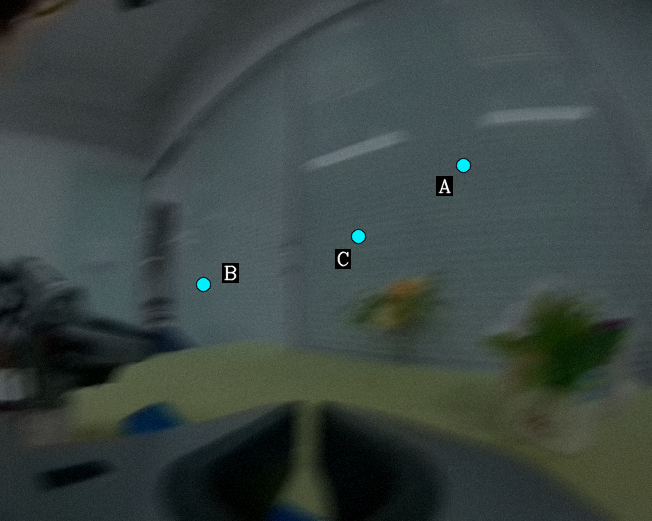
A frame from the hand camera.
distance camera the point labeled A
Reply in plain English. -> Looks like 52.5 centimetres.
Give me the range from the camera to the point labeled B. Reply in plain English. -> About 110.0 centimetres from the camera.
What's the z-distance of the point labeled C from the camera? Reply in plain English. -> It's about 65.6 centimetres away.
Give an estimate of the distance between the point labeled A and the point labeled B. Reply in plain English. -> Somewhere around 124.6 centimetres.
